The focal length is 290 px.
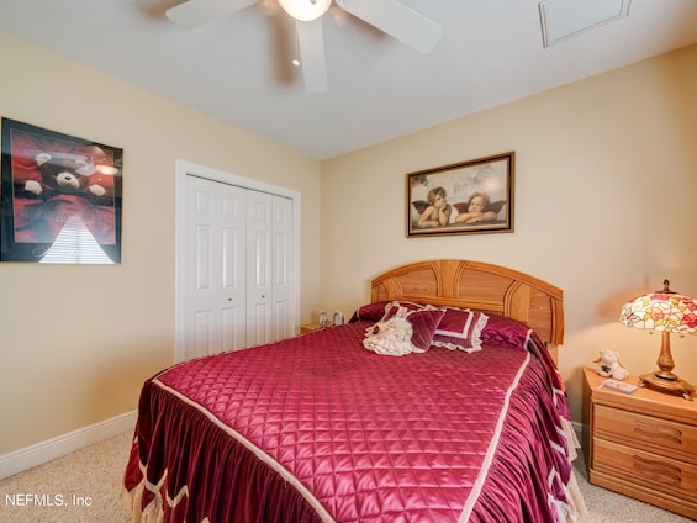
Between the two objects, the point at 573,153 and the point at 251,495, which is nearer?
the point at 251,495

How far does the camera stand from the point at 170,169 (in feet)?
7.99

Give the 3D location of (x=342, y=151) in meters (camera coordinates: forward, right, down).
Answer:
(3.41, -0.07, -1.29)

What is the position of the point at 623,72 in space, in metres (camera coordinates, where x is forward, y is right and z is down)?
(1.93, 1.83, -1.26)

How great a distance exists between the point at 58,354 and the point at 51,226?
83cm

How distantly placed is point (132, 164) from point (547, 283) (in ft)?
10.6

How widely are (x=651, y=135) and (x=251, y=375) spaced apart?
9.09 feet

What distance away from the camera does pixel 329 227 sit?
363cm

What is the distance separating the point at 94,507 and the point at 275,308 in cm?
199

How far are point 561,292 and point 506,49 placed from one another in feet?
5.45

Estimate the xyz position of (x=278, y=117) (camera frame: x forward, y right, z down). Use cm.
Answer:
(267, -64, -131)

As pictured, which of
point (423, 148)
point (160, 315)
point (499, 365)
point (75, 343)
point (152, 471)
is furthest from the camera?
point (423, 148)

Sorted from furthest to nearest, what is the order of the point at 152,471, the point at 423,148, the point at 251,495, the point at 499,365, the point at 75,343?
the point at 423,148
the point at 75,343
the point at 499,365
the point at 152,471
the point at 251,495

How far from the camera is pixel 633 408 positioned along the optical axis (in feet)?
5.05

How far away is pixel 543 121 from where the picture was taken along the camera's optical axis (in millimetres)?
2218

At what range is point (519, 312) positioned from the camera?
7.39ft

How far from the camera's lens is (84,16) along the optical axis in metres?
1.62

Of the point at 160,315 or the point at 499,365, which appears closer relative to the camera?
the point at 499,365

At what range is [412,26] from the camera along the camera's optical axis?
1360 millimetres

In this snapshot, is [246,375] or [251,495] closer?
[251,495]

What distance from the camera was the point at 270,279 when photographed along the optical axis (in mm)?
3256

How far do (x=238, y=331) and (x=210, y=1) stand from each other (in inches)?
100.0

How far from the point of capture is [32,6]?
156 cm
